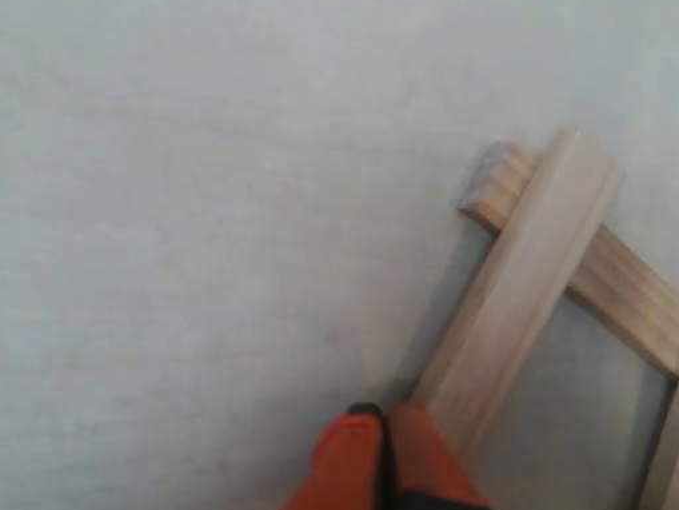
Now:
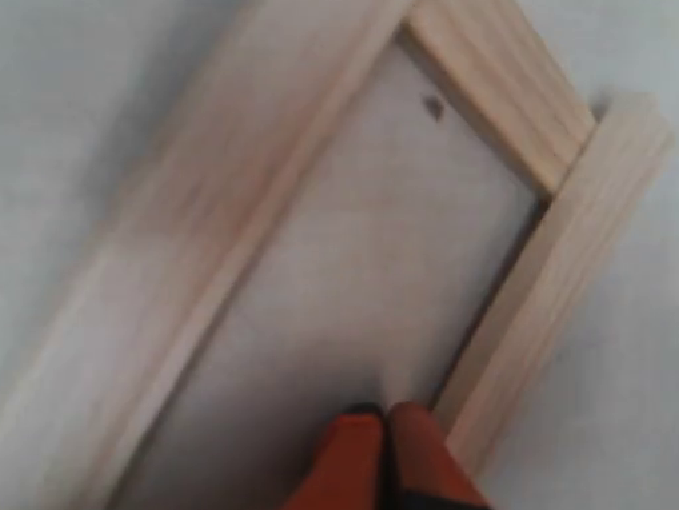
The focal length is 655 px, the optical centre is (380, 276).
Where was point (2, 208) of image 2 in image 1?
[84, 437]
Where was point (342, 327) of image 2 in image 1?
out of view
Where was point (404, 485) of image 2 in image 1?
on the gripper
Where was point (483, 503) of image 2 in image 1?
on the gripper
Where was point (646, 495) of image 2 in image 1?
out of view
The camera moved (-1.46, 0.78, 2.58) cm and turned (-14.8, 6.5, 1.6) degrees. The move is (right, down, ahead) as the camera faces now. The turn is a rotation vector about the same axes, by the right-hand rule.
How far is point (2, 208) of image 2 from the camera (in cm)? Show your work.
Same point in image 1: (84, 437)
Lens distortion: small
Without the rotation = (84, 437) rotated by (14.8, -6.5, -1.6) degrees = (3, 278)
Parallax in y = 278 - 208 = 70 px
Pixels from centre = 278 - 276 = 2 px
Depth = (focal length × move down - pixels from centre × move ahead) / parallax = (655 × 0.78 - 2 × 2.58) / 70 = (510.9 - 5.16) / 70 = 505.74 / 70 = 7.2 cm
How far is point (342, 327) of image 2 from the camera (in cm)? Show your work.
Same point in image 1: out of view, so can't triangulate
Depth by eye ≈ 11.4 cm
